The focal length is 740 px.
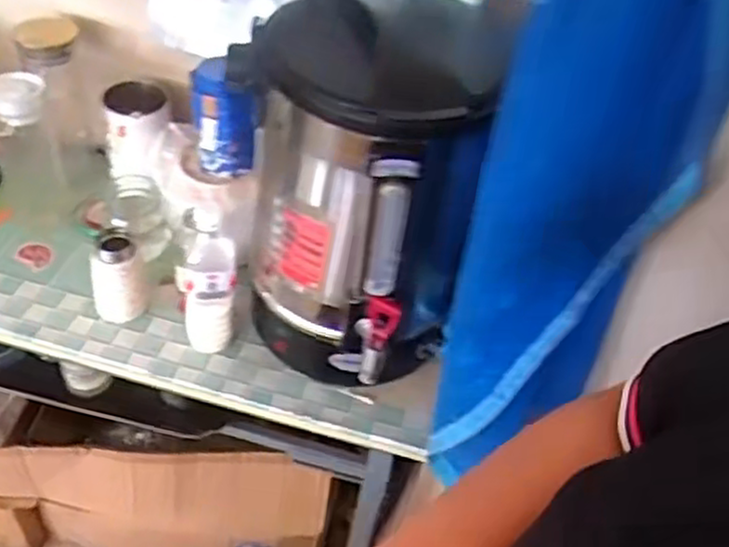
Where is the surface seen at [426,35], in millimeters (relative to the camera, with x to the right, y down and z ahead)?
(69, -265, 822)

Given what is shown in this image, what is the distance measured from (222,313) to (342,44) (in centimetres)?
37.5

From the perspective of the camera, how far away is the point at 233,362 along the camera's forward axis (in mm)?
1006

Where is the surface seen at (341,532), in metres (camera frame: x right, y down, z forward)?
(-0.053, 0.580, 1.676)

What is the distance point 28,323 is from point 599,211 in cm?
75.6

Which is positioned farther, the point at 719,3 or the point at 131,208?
the point at 131,208

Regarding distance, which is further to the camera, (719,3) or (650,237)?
(650,237)

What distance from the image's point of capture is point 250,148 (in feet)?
3.401

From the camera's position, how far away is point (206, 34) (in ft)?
3.211

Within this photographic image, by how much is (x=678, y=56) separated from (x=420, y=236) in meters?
0.301

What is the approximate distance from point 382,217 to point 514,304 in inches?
6.06

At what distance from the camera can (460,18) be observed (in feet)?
2.651

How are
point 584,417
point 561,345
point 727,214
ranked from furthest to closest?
point 561,345 > point 727,214 > point 584,417

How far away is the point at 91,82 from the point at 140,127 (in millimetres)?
181

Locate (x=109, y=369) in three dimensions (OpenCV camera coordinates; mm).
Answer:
(-353, 132, 1011)

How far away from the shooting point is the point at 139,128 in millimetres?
1056

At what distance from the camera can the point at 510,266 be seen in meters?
0.693

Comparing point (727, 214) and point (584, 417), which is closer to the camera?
point (584, 417)

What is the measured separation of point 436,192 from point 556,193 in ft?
0.420

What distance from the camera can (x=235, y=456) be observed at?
3.742ft

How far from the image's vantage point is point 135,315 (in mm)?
1028

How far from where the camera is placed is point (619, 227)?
693 mm

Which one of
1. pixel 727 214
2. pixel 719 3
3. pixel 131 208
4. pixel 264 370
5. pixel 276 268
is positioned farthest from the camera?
pixel 131 208
